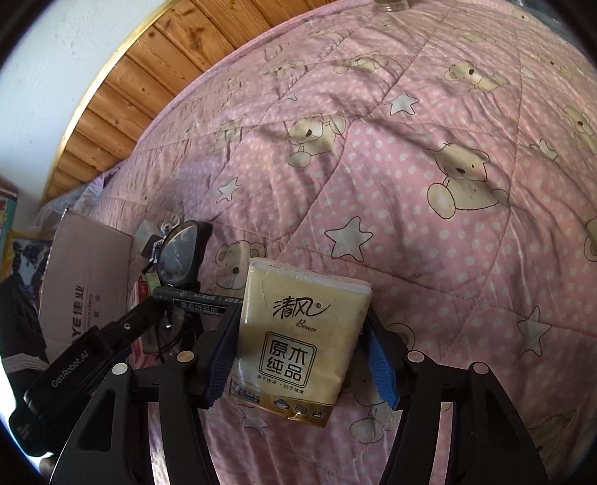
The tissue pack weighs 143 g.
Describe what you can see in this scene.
A black gripper is in front of a bed covered by a pink quilt with bears, stars and white dots. A pale yellow pack of tissues is between its jaws, and a cardboard box and some dark items lie to the left. Behind them are a pale wall and some wooden panelling.
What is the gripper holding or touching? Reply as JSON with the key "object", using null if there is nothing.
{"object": "pale yellow tissue pack"}
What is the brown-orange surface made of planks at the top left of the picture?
Wooden panelling
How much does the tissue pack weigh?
The tissue pack weighs 143 g.
Work out how far the yellow tissue pack located at column 297, row 340 is from the camera's viewpoint.
About 3.6 inches.
